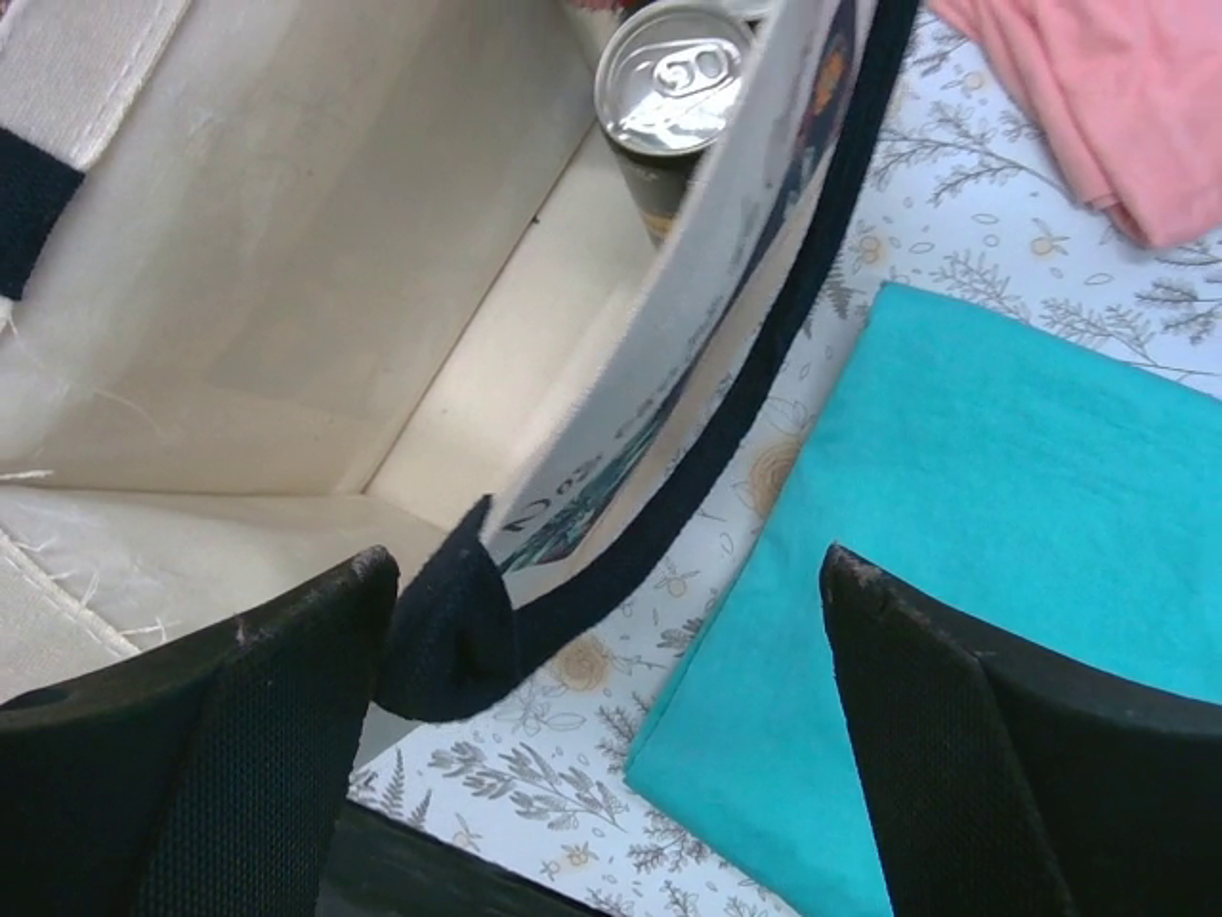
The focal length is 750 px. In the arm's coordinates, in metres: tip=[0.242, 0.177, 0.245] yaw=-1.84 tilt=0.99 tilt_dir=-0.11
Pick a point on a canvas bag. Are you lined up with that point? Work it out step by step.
Canvas bag: pixel (231, 281)
Going straight down, the gripper lands at: (719, 548)
Offset right in the image ≈ -0.149 m
Offset up in the image ≈ 0.092 m
Image right, in the arm's axes = (cos(yaw), sin(yaw)) = (cos(-1.84), sin(-1.84)) = (-0.266, -0.964)
Image up, in the arm's axes = (-sin(yaw), cos(yaw)) = (0.964, -0.266)
Move = offset right × image right + offset up × image up = -0.149 × (-0.266, -0.964) + 0.092 × (0.964, -0.266) = (0.128, 0.119) m
Target = tip + move = (0.242, 0.177) + (0.128, 0.119) = (0.370, 0.296) m
Distance to move = √(0.128² + 0.119²) = 0.175 m
Lined up (within 0.02 m)? 0.175 ≥ 0.02, so no
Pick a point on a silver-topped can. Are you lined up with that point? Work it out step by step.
Silver-topped can: pixel (669, 85)
Going straight down, the gripper lands at: (719, 548)
Offset right in the image ≈ 0.000 m
Offset up in the image ≈ 0.154 m
Image right, in the arm's axes = (cos(yaw), sin(yaw)) = (cos(-1.84), sin(-1.84)) = (-0.266, -0.964)
Image up, in the arm's axes = (-sin(yaw), cos(yaw)) = (0.964, -0.266)
Move = offset right × image right + offset up × image up = 0.000 × (-0.266, -0.964) + 0.154 × (0.964, -0.266) = (0.148, -0.041) m
Target = tip + move = (0.242, 0.177) + (0.148, -0.041) = (0.390, 0.136) m
Distance to move = √(0.148² + (-0.041)²) = 0.154 m
Lined up (within 0.02 m)? 0.154 ≥ 0.02, so no
